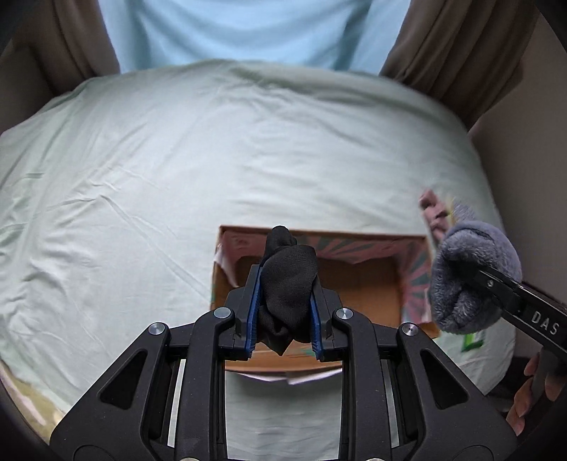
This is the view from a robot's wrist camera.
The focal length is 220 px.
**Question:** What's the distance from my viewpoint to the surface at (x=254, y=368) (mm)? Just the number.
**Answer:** 203

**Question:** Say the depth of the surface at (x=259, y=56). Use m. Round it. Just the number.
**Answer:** 0.68

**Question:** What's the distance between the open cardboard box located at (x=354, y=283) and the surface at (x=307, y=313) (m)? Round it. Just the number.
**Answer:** 0.29

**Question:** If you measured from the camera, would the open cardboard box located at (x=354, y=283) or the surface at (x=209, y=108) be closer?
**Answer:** open cardboard box located at (x=354, y=283)

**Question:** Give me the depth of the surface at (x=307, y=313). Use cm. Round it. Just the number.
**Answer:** 9

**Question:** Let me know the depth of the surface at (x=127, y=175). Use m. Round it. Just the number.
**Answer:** 0.38

